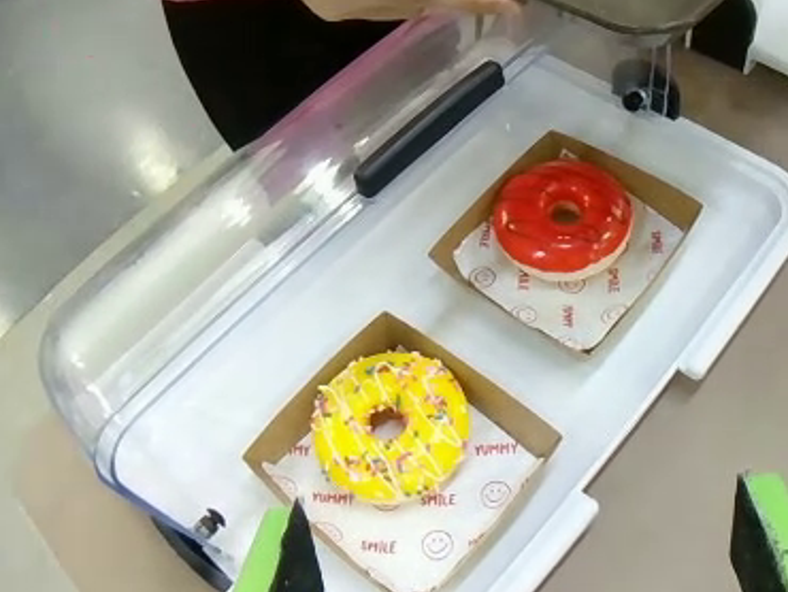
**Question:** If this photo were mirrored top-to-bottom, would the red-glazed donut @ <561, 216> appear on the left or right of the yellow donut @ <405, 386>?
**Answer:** right

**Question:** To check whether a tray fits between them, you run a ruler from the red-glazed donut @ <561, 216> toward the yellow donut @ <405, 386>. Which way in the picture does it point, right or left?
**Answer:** left

